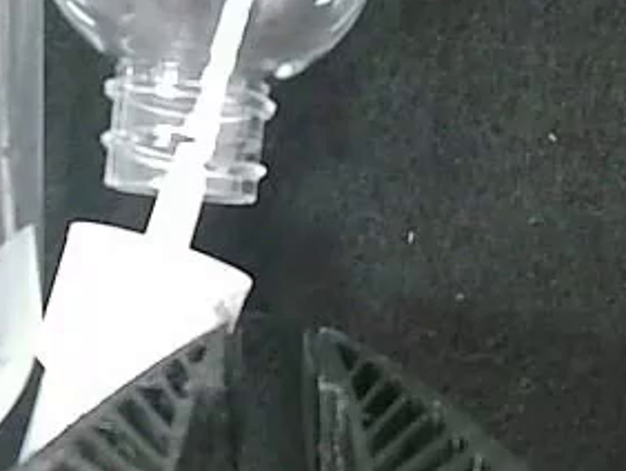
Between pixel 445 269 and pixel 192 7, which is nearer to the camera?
pixel 192 7

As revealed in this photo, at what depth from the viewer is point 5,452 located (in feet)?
0.45

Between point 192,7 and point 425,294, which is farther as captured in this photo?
point 425,294

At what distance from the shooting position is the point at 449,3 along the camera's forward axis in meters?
0.14

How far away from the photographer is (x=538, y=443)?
0.438 ft

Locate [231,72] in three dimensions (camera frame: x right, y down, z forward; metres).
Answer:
(-0.009, -0.019, 0.116)

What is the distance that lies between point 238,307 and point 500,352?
0.116ft

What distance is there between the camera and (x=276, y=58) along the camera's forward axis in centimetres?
11.8

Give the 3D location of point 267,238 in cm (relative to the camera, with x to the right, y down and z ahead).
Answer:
(-0.6, 0.0, 13.5)

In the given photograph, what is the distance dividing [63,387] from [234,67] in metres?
0.04

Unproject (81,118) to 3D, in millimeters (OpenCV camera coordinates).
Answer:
(-31, -16, 136)

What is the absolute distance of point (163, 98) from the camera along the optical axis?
11.7 cm

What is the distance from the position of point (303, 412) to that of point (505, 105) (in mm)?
49

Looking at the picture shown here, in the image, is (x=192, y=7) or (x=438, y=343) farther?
(x=438, y=343)

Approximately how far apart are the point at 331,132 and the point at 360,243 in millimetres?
16

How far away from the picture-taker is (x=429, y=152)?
13.5cm

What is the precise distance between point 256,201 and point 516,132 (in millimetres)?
36

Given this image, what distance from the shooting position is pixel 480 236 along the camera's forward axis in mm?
135

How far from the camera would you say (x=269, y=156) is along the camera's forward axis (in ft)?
0.45

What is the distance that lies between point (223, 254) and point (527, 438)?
4.7 cm

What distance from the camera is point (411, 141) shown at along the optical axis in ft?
0.45
